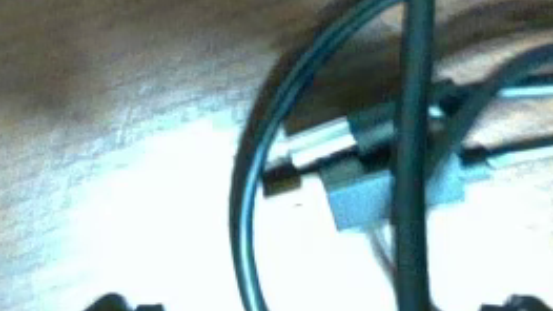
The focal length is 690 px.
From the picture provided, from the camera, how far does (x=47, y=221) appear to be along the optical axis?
13.4 centimetres

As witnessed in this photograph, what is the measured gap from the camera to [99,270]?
0.139 metres

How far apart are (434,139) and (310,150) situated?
2.4cm

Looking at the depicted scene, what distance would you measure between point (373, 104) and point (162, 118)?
0.041 m

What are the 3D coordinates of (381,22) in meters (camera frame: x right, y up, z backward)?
(0.021, 0.026, -0.132)

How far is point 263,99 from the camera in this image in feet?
0.437

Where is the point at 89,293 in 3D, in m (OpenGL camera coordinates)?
(-0.037, -0.027, -0.141)

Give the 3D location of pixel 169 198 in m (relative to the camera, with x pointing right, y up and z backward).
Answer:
(-0.021, -0.008, -0.137)

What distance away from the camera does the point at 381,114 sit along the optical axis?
0.130 meters

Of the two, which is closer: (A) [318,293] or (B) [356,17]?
(B) [356,17]

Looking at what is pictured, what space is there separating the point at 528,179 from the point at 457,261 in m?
0.024

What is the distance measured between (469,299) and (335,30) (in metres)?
0.071

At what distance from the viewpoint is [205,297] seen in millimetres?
145

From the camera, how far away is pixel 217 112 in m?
0.133

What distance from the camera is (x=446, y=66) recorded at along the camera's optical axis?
137 mm

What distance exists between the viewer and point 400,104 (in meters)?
0.127

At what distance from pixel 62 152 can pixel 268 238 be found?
0.044m

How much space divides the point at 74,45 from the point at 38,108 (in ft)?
0.044

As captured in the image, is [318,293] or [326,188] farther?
[318,293]

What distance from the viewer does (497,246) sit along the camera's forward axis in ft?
0.505
